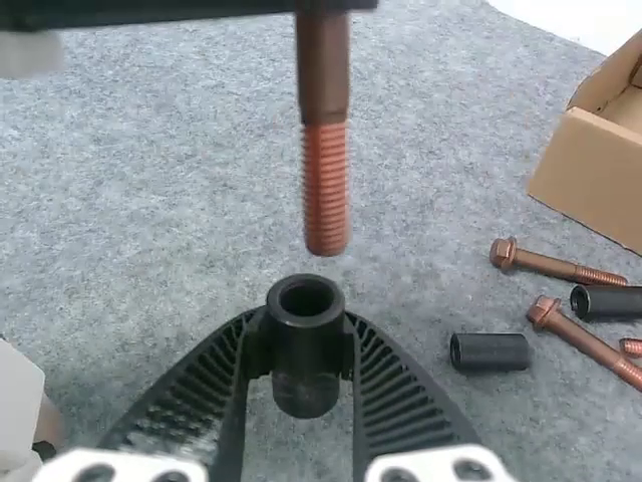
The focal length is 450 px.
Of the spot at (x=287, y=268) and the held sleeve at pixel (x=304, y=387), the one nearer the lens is the held sleeve at pixel (x=304, y=387).
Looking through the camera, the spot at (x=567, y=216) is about twenty-nine centimetres away.
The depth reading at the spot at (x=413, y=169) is thirty-two centimetres.
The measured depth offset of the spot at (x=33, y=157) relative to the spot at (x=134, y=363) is nine centimetres.
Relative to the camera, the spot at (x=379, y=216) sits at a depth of twenty-nine centimetres.
